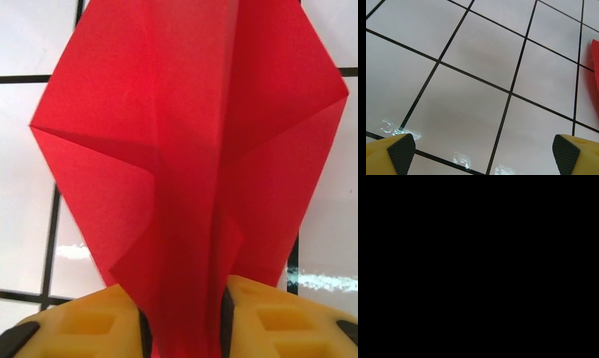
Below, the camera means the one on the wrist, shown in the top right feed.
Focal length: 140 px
**Estimate how far the red paper at <596, 73> sits to the left or right of the gripper tips.**
Right: 18.3 cm.

**what's the forward distance to the red paper at <596, 73> from the fingertips along the gripper's pointing direction**
15.0 cm.

